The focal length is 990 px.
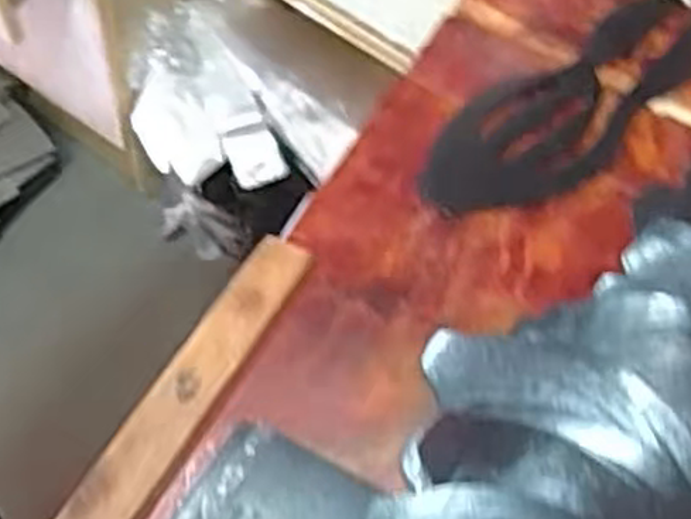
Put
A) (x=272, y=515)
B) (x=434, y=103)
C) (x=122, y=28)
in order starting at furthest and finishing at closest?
(x=122, y=28) > (x=434, y=103) > (x=272, y=515)

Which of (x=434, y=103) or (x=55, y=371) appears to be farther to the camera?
(x=55, y=371)

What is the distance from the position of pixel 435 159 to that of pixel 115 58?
2.483 ft

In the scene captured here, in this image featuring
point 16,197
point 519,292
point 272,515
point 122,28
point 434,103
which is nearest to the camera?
point 272,515

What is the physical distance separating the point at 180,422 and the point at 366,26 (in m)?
0.47

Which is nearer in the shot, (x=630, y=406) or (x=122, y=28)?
(x=630, y=406)

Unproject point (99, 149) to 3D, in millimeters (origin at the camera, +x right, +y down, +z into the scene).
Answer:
(-388, -176, 1600)

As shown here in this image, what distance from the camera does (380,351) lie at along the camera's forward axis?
0.60 meters

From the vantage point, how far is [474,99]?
2.286ft

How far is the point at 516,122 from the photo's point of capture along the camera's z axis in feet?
2.26

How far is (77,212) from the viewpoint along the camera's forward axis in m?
1.60

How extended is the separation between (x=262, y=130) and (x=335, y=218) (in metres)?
0.66

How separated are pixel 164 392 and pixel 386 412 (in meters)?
0.13

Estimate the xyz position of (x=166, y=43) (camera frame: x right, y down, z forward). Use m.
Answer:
(-0.232, -0.281, 1.295)

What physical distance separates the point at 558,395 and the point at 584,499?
67 mm

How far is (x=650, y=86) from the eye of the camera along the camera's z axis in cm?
70.6

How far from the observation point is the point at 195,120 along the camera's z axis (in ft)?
4.29

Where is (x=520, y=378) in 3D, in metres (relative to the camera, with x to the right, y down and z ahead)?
(0.102, 0.069, 0.570)

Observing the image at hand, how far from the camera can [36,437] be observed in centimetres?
147.6

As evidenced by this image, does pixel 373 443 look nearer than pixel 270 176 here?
Yes

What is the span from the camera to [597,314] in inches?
22.88

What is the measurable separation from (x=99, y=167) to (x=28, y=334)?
280 millimetres

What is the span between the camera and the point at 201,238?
61.72 inches
